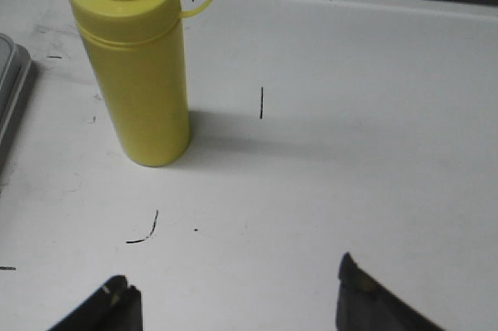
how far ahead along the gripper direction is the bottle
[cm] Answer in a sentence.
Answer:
That'd be 14.5cm.
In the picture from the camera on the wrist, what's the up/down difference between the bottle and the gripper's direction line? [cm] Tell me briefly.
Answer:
Looks like 7.0cm up.
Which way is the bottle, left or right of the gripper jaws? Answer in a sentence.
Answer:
It's left for the bottle.
